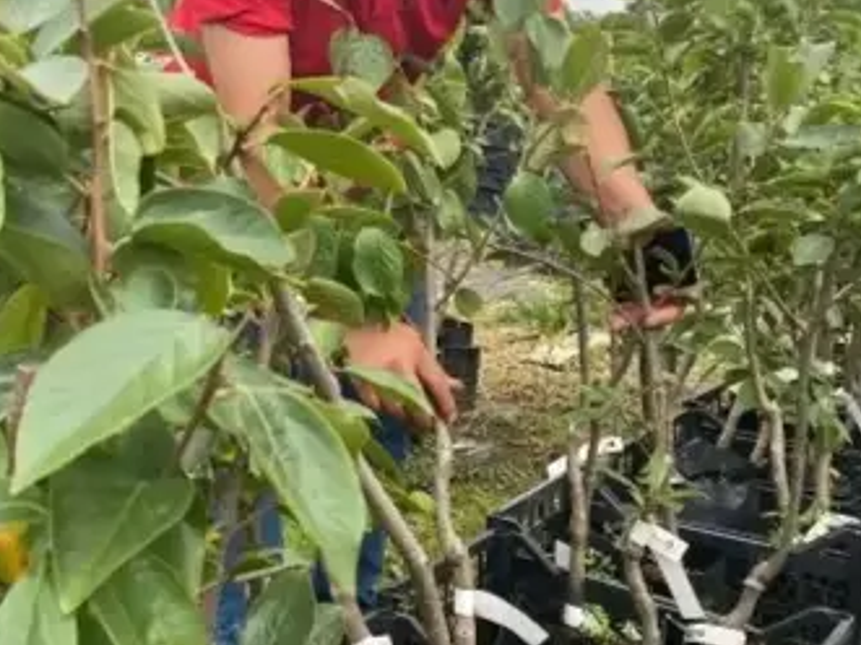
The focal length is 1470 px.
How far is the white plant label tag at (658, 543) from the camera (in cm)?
195.5
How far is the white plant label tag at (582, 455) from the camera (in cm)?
221.3
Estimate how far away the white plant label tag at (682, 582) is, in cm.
199.0
